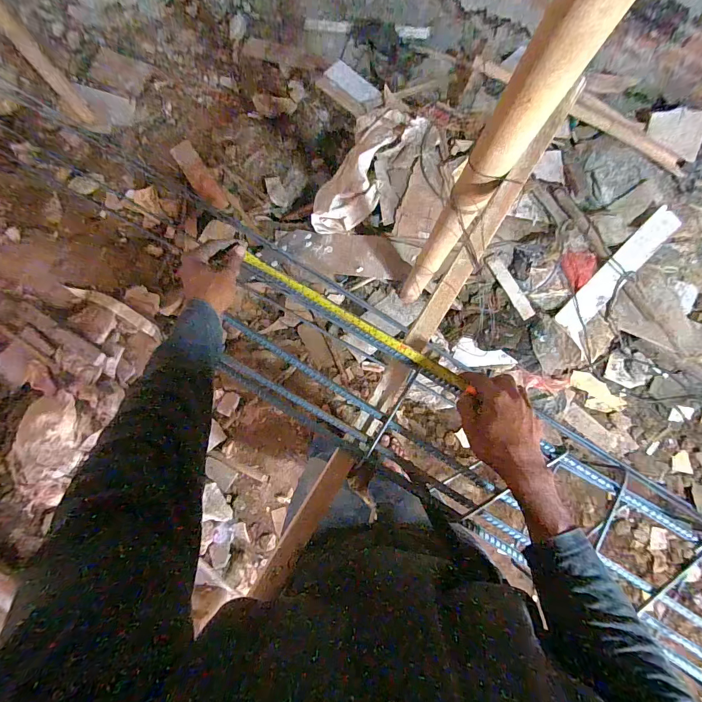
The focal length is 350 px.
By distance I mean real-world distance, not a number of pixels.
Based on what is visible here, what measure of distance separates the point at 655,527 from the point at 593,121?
1.606m

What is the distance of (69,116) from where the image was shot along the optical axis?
1.538 metres

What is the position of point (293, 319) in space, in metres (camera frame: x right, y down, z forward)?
(-0.087, -0.048, 0.529)

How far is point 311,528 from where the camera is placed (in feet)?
1.588

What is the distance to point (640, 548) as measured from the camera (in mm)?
1212

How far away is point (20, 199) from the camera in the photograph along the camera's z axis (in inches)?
58.46

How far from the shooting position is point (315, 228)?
1438mm

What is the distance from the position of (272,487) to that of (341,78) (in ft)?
5.253

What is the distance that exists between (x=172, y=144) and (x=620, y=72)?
186.8cm

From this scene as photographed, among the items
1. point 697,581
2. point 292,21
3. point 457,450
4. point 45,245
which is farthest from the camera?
point 292,21

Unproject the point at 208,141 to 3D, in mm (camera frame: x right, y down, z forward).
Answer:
(-629, -920, 1549)

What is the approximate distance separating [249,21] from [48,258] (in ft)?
4.664

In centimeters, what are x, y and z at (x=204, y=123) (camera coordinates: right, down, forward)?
(-64.8, -100.8, 155.8)

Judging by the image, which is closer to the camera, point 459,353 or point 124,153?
point 459,353

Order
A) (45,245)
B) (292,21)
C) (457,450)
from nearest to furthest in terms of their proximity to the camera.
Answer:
(457,450) < (45,245) < (292,21)

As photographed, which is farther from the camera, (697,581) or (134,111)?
(134,111)

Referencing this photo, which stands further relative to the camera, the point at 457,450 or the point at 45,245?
the point at 45,245

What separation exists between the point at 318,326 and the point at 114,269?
4.788 ft

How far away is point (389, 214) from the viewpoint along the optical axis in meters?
1.355

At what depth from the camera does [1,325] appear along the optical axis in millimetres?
1350

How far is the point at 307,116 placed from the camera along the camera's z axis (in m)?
1.598

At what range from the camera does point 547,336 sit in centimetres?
127.9

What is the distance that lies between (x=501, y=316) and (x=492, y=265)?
19.1 cm
